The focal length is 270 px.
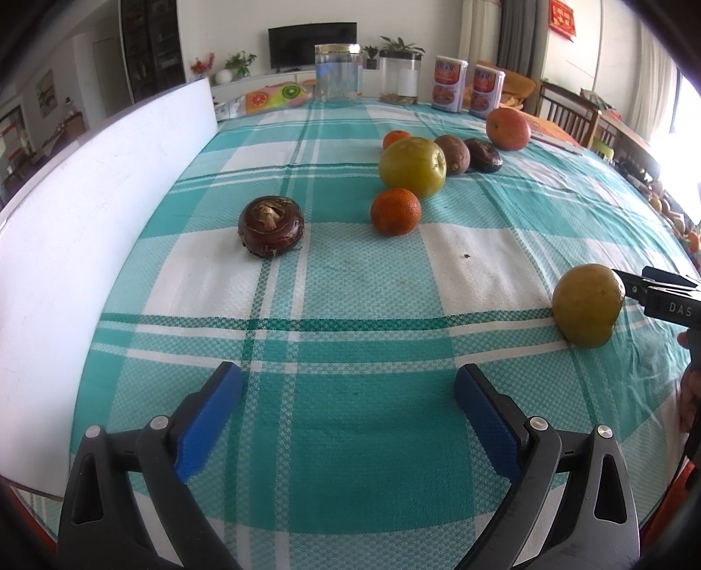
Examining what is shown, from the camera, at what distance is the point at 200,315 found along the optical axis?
0.433 ft

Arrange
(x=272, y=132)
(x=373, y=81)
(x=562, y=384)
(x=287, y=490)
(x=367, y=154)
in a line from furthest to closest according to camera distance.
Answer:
(x=373, y=81) → (x=272, y=132) → (x=367, y=154) → (x=562, y=384) → (x=287, y=490)

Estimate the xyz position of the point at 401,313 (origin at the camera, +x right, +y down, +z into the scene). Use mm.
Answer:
(28, 12, 135)

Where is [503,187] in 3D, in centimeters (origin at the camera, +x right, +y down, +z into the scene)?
(15.6, -10.3, 22.5)

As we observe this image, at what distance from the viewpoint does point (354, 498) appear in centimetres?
8.0

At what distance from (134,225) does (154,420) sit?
17.6 cm

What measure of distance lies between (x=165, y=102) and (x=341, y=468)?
331 millimetres

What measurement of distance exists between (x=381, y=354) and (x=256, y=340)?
0.196ft

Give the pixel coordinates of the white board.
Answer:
(88, 245)

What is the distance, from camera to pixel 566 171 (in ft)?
0.96

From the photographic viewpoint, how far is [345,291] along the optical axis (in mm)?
144

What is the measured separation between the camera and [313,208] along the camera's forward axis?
0.19 metres

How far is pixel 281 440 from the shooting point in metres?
0.10

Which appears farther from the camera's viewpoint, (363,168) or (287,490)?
(363,168)

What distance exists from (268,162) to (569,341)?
0.974ft

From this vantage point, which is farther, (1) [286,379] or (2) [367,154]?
(2) [367,154]

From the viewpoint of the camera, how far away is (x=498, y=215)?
19.1cm

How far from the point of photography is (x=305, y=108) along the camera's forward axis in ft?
1.31
